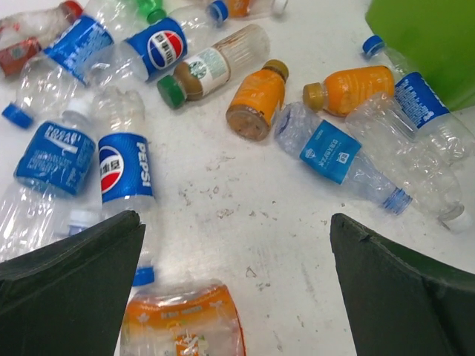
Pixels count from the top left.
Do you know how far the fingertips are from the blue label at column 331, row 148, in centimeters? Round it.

30 centimeters

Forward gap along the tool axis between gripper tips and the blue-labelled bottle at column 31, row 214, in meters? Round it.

0.10 meters

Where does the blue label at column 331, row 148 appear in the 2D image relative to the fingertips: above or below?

Above

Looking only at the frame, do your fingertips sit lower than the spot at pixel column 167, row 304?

No

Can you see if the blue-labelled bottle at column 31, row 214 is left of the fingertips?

Yes

